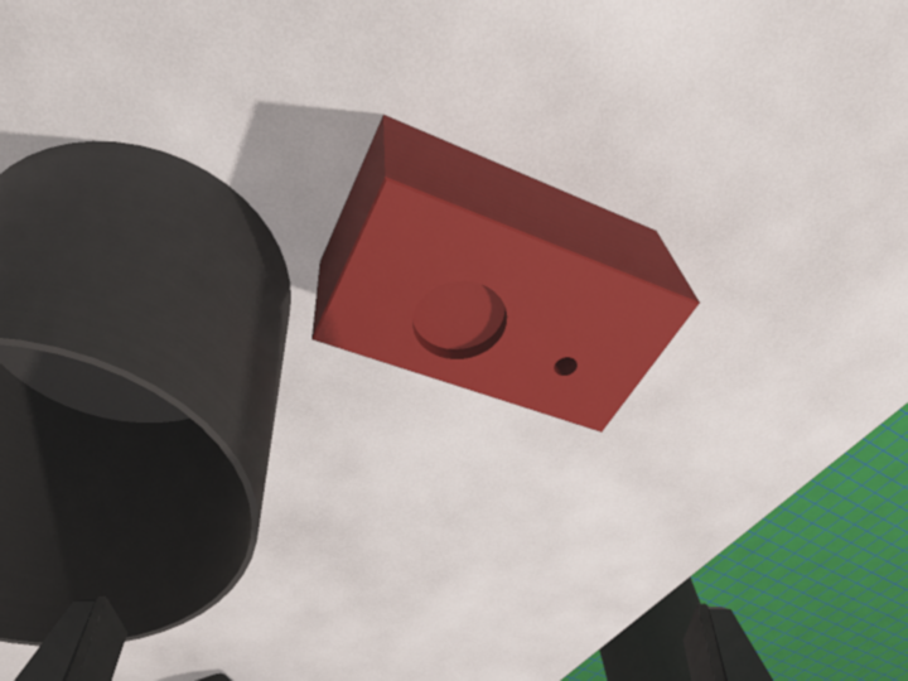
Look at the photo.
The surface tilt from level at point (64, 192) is 90 deg.
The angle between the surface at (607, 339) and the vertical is 90 deg.
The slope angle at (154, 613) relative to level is 90 deg.
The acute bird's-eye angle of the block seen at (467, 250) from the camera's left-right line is 26 deg.
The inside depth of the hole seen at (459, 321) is 0.4 cm.
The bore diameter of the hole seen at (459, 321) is 2.2 cm.
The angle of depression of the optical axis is 54 deg.
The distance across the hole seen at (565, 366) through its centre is 0.6 cm.
